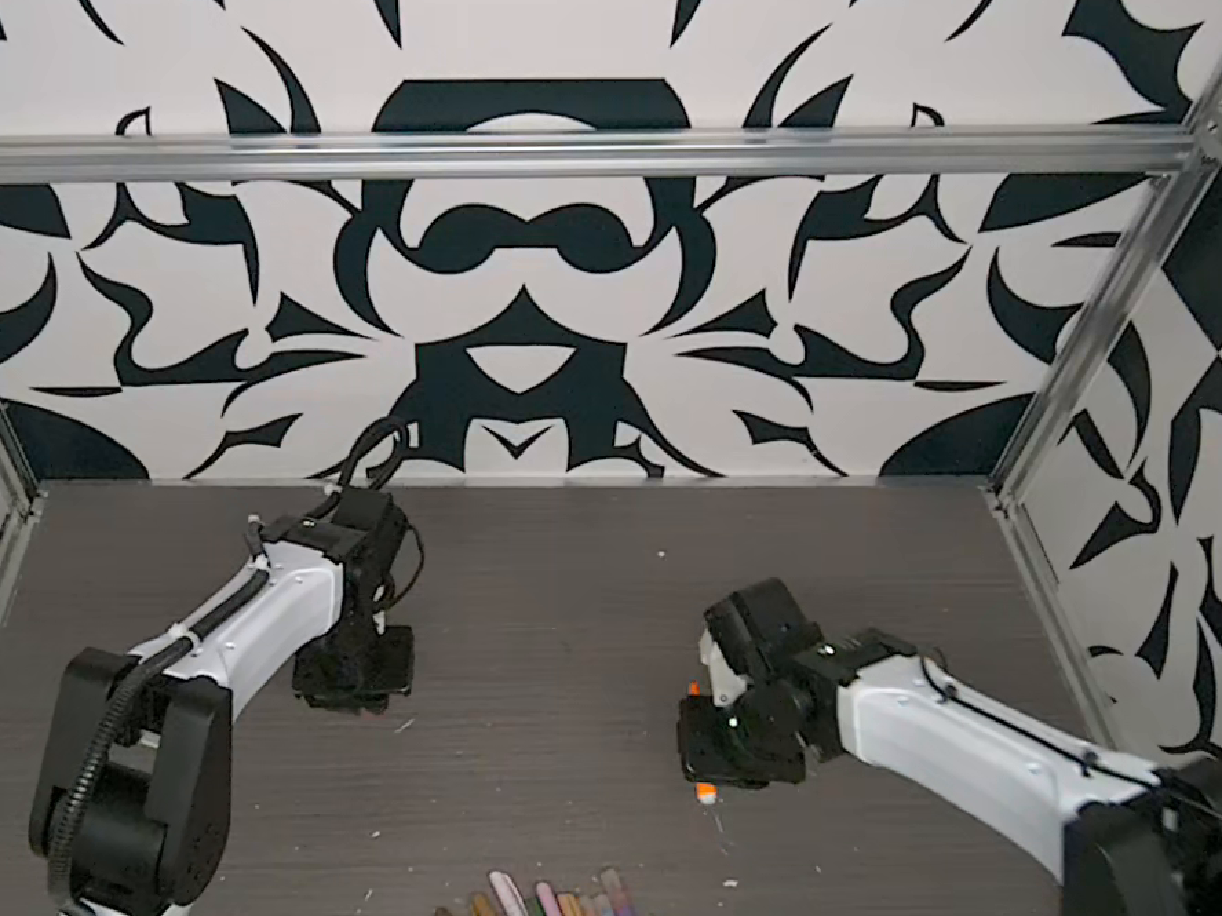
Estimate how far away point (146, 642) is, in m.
0.60
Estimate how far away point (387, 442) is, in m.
1.24
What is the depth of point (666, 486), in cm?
128.0
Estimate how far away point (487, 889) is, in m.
0.91
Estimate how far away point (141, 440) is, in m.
1.22
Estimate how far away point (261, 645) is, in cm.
63.9
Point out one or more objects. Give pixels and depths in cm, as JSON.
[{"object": "purple highlighter pen", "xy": [617, 897], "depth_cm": 89.8}]
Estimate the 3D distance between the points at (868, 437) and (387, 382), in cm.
57.0
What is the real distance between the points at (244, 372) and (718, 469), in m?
0.57
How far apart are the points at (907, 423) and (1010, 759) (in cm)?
76.3
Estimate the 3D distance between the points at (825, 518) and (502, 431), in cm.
40.6
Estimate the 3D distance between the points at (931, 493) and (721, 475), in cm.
24.9
